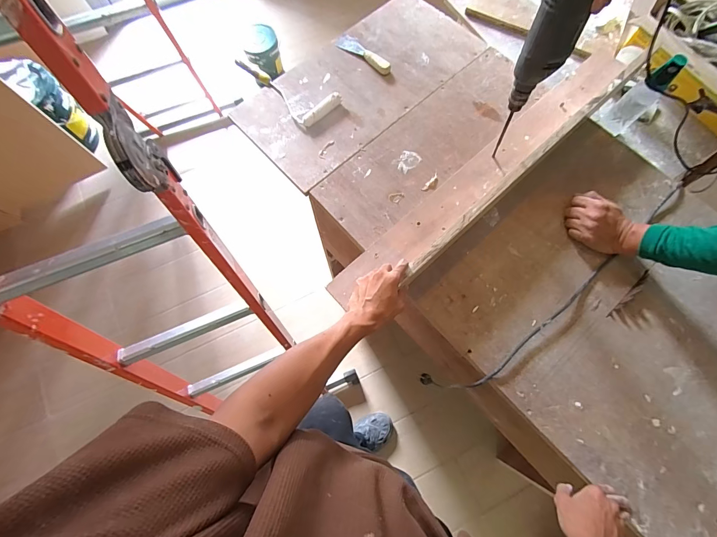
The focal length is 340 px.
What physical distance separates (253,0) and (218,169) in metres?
0.930

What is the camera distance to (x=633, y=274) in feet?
2.202

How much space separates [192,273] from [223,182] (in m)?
0.617

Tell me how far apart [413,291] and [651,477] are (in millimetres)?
497

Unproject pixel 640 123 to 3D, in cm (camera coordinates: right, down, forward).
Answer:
(79.3, -41.0, 95.9)

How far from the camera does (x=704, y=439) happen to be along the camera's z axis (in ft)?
1.919

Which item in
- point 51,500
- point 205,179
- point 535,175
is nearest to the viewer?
point 51,500

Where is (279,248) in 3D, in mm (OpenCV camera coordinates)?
(-459, -118, 1979)

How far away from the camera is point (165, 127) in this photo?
1533 millimetres

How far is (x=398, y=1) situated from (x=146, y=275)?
4.304 feet

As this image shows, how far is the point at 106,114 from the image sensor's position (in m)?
0.347

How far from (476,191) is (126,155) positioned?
0.601m

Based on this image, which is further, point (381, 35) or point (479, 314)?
point (381, 35)

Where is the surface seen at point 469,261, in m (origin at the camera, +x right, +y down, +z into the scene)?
(0.223, -0.014, 0.682)

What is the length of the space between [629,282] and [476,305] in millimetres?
308

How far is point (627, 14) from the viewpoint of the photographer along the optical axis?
103.9 cm

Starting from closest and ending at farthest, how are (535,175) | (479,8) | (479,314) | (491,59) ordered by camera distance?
(479,314), (535,175), (491,59), (479,8)

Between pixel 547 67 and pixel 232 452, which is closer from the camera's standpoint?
pixel 232 452

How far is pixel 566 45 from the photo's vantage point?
495 millimetres

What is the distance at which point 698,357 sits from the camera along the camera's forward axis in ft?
2.070

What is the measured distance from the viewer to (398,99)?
802 millimetres

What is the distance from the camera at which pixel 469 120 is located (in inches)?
30.86

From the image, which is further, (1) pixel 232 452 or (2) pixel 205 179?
(2) pixel 205 179
